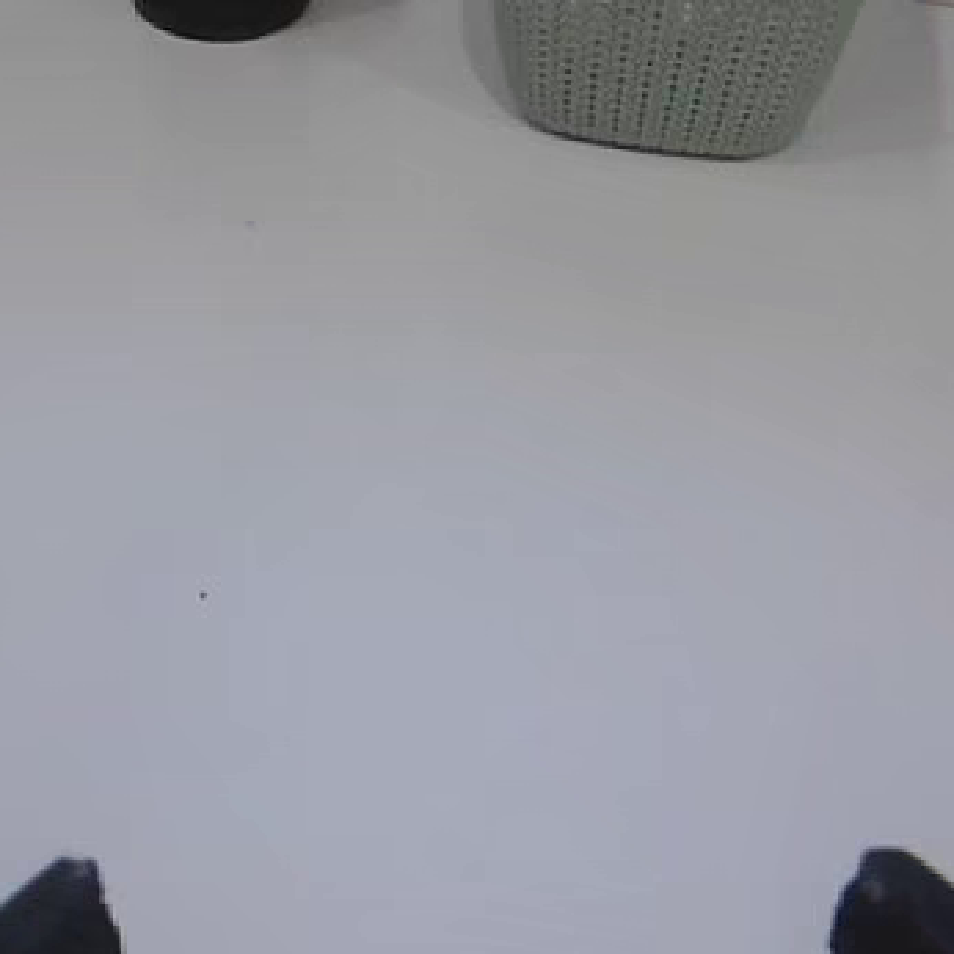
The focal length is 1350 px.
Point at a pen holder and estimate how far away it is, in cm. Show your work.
Location: (660, 75)
Edge pixels: (508, 78), (828, 78)
Size in pixels = 828 − 508 = 320 px
Real size ≈ 12.7 cm
Distance from the camera = focal length × real size / size in pixels = 1350 × 12.7 / 320 = 53.6 cm
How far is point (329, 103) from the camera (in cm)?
56.8
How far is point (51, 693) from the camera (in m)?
0.382
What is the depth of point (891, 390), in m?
0.479
